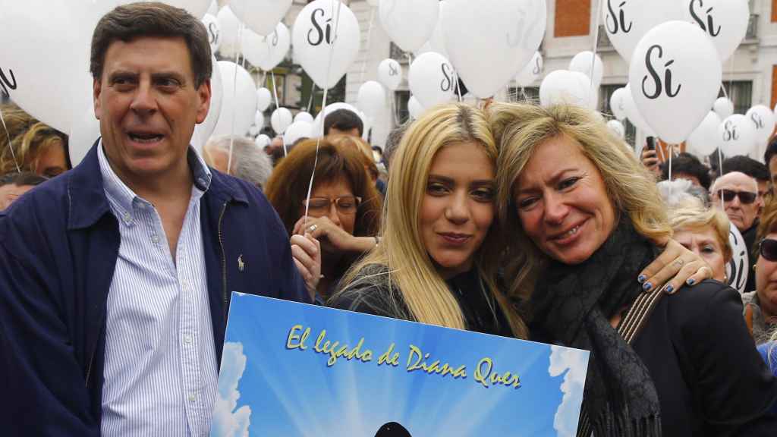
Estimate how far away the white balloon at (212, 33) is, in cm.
743.4
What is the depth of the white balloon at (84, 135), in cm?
286.7
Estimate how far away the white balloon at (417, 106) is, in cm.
1118.8
